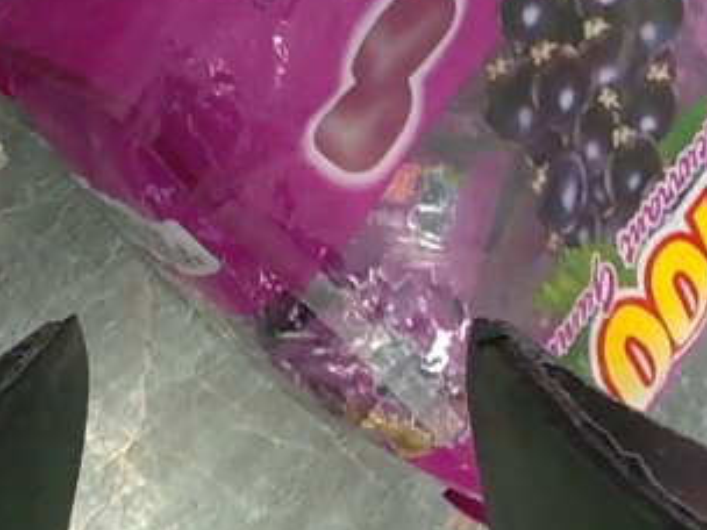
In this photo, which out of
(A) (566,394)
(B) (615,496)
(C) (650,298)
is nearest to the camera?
(B) (615,496)

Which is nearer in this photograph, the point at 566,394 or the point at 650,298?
the point at 566,394

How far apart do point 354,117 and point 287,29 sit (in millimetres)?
21

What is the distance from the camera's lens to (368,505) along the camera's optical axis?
0.259 meters

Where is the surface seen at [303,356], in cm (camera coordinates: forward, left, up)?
(17.8, 0.9, -1.6)

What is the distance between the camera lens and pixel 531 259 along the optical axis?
195 mm

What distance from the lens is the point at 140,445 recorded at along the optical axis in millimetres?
225

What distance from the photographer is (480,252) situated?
187mm

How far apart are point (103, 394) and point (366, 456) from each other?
7.2cm

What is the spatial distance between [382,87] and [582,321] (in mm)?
69

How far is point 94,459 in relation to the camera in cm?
22.0

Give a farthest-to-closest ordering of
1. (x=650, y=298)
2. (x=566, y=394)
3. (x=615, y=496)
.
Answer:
(x=650, y=298)
(x=566, y=394)
(x=615, y=496)

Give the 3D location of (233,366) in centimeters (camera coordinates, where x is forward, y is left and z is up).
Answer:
(23.5, 2.8, -2.3)

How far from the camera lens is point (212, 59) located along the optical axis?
144mm

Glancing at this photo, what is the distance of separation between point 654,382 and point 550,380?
0.109 meters

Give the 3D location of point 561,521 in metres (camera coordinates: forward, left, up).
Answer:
(0.102, -0.021, -0.025)

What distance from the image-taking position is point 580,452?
0.316ft

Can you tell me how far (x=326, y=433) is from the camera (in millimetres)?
249

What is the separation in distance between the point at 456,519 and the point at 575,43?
0.457 feet

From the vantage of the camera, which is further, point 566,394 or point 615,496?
point 566,394

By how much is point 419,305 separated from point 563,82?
51mm

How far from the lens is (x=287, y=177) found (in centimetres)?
16.0
